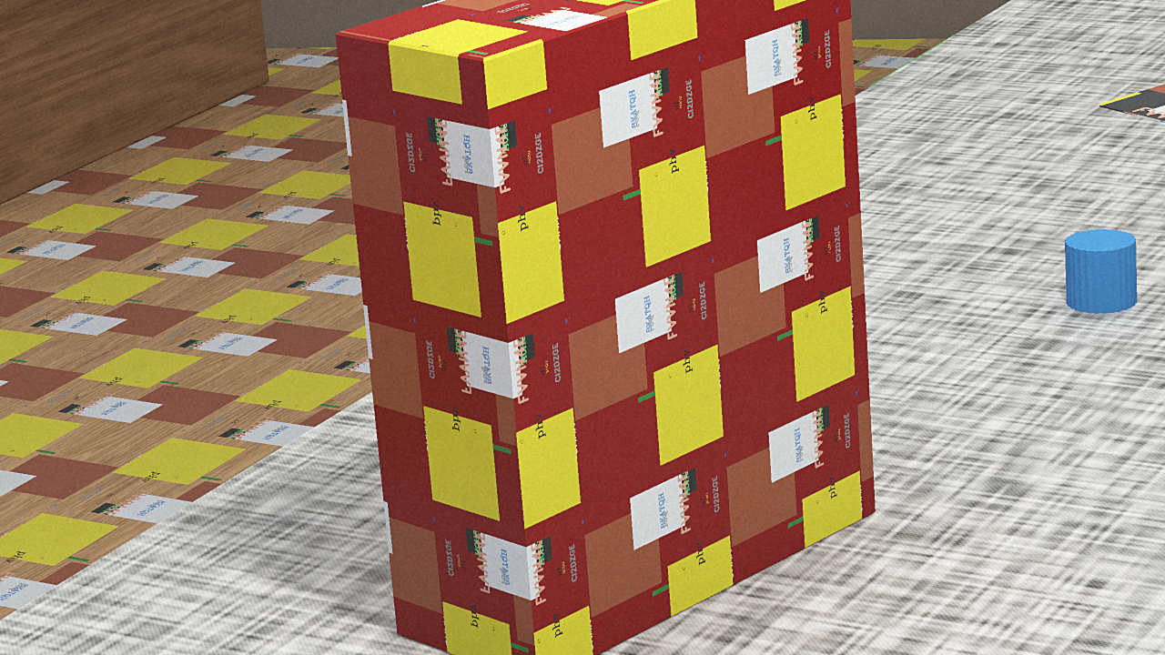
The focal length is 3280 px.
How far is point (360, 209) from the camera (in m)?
1.007
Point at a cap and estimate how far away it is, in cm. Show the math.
Pixel: (1100, 271)
Edge pixels: (1100, 229), (1100, 312)
Size in the image = 312 - 229 = 83 px
Actual size: about 3.4 cm
Distance = focal length * actual size / size in the image = 3280 * 3.4 / 83 = 134.4 cm
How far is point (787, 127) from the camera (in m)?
1.052
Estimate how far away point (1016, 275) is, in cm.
134.7
